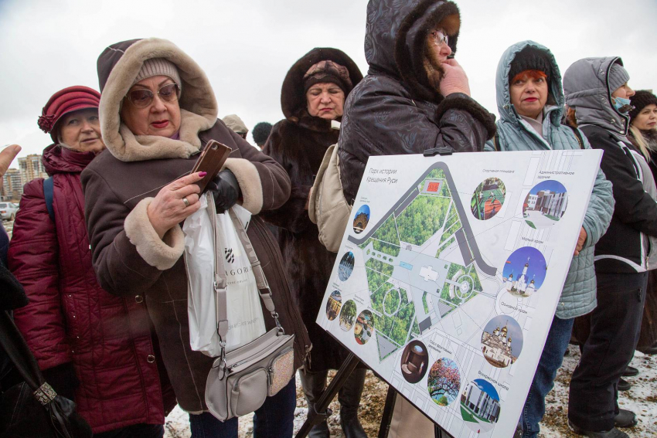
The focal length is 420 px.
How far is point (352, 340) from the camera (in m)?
1.167
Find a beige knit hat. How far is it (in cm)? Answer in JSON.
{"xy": [159, 70], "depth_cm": 134.8}
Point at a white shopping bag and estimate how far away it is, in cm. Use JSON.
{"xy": [204, 281], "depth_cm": 120.5}
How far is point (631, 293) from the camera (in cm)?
190.5
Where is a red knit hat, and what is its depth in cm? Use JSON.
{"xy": [66, 106], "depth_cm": 152.4}
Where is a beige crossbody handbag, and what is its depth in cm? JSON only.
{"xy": [252, 358], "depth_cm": 122.5}
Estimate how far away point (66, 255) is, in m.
1.360
